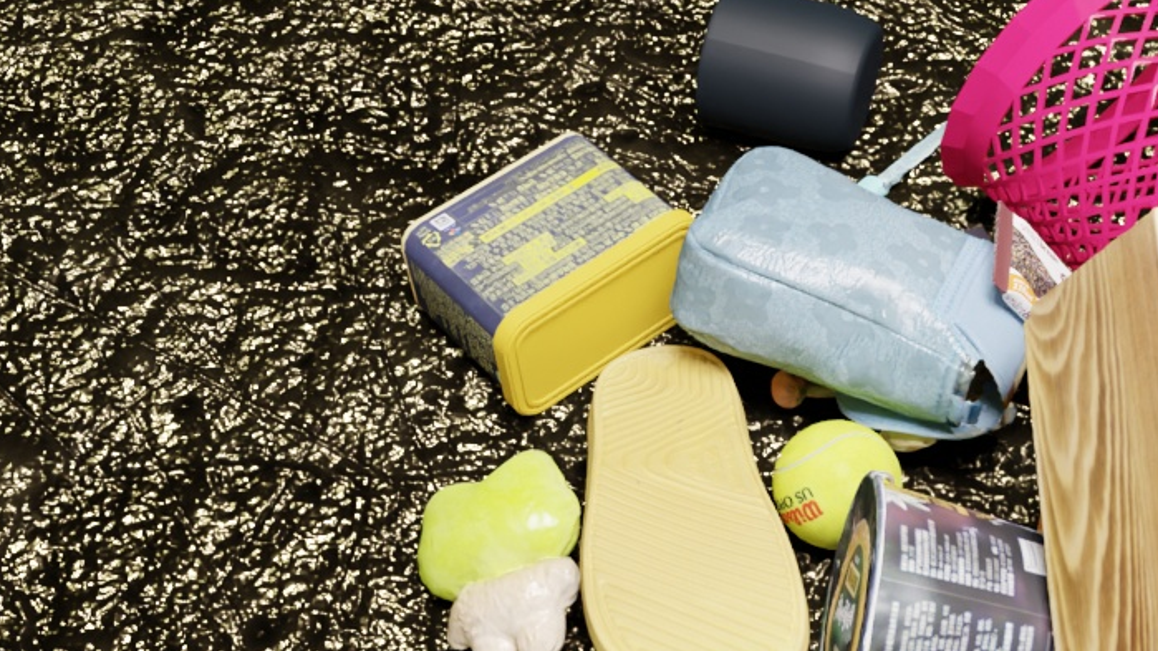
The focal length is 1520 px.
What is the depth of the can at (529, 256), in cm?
84.4
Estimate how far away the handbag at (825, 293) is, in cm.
79.5
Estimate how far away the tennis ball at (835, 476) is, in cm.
76.8
